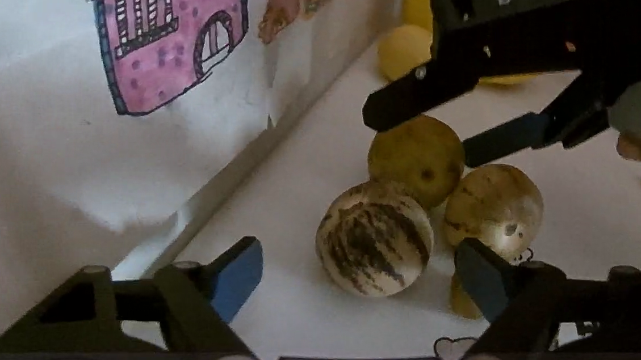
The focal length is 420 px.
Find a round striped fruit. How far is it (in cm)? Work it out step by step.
Location: (376, 236)
Edge pixels: (330, 276), (419, 204)
Apparent span = √((419 − 330)² + (276 − 204)²) = 114 px
True span ≈ 4.4 cm
Depth = focal length × true span ÷ apparent span = 420 × 4.4 ÷ 114 = 16.2 cm
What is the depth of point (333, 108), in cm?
31.7
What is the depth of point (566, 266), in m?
0.211
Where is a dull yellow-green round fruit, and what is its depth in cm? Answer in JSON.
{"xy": [495, 206], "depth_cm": 18.2}
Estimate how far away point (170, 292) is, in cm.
8.6
